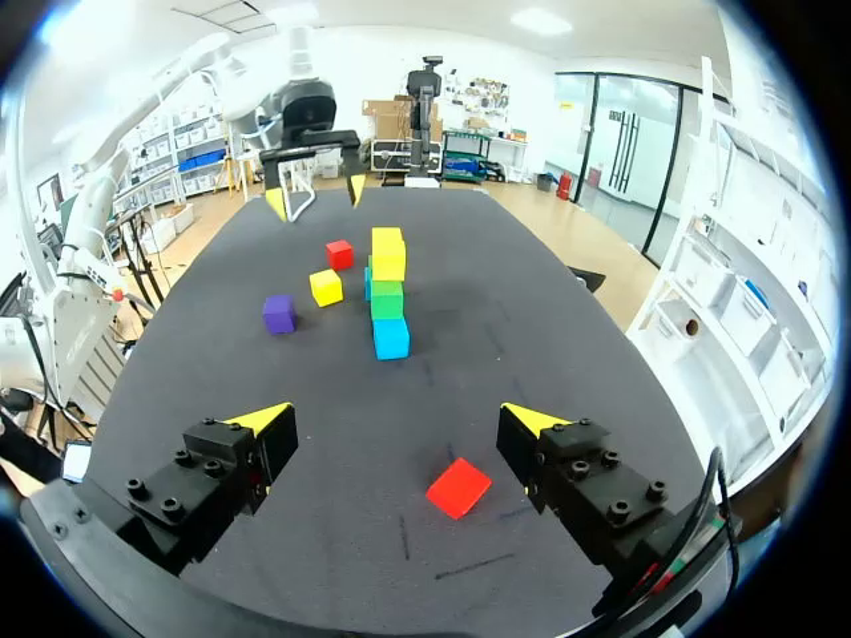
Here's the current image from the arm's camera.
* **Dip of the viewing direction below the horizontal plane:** 42 degrees
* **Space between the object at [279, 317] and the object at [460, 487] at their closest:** 21 cm
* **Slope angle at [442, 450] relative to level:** 0 degrees
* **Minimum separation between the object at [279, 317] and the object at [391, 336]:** 9 cm
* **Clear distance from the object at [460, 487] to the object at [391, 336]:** 12 cm
